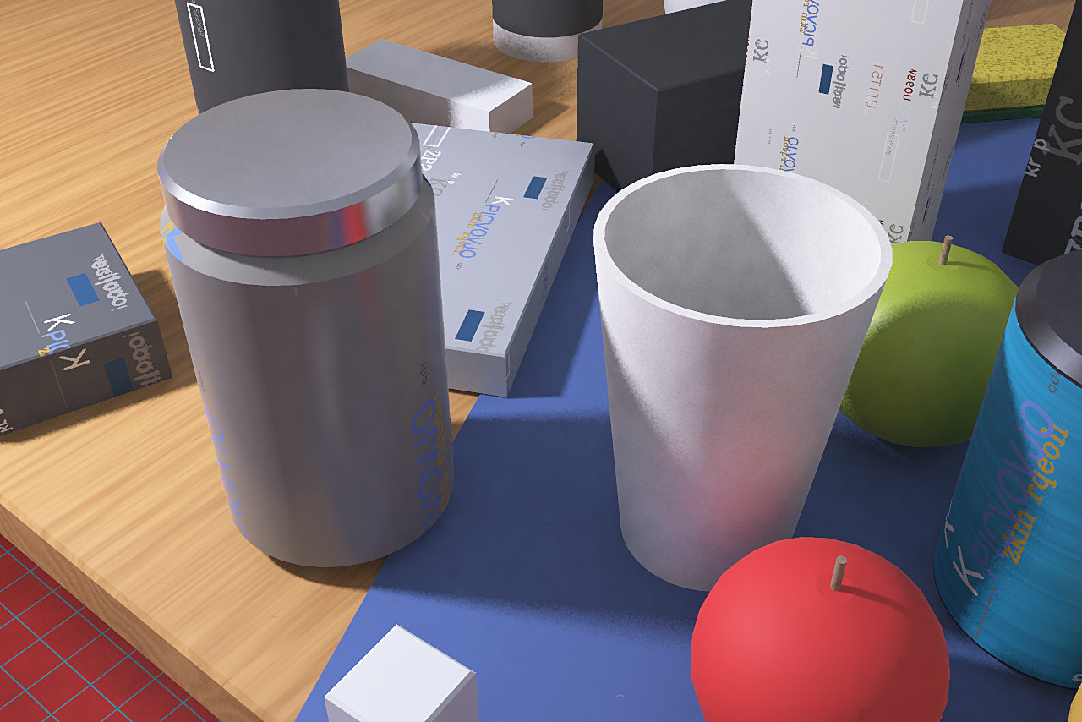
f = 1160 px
In camera coordinates, the jar at pixel [314, 319] has a depth of 0.303 meters.
The distance from the camera to the cup at pixel [723, 383] is 0.297 meters.
Given the spot at [656, 339] and the block at pixel [439, 89], the farther one from the lens is the block at pixel [439, 89].
The straight-line distance between the cup at pixel [723, 383] and the jar at pixel [314, 319] is 0.108 meters.
The distance from the camera to the spot at [336, 243] is 0.295 meters.
